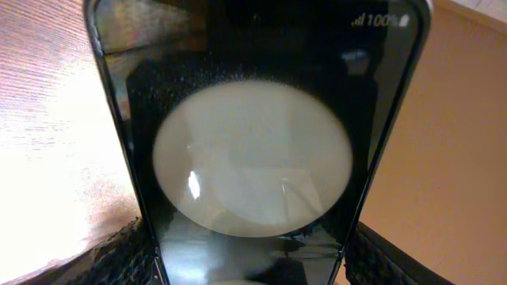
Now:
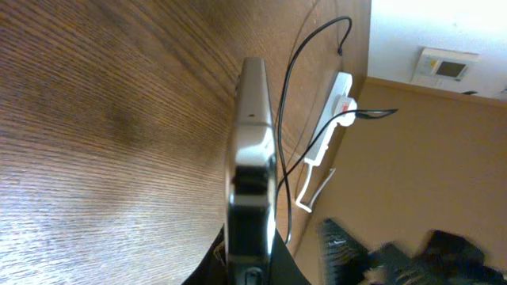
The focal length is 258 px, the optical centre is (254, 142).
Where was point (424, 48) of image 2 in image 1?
out of view
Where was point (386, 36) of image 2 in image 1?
out of view
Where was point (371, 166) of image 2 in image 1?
hidden
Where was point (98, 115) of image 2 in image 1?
out of view
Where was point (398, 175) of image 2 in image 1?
[406, 120]
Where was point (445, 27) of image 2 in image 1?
out of view
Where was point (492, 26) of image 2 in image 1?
out of view
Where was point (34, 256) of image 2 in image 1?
out of view
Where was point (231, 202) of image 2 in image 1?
moved
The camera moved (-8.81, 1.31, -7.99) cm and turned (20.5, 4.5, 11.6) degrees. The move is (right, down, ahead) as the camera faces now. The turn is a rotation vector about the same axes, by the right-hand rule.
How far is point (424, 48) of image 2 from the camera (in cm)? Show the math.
Same point in image 1: out of view, so can't triangulate
Estimated depth ≈ 69.5 cm
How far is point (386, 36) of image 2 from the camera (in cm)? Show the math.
Same point in image 1: out of view, so can't triangulate
Estimated depth ≈ 70.5 cm
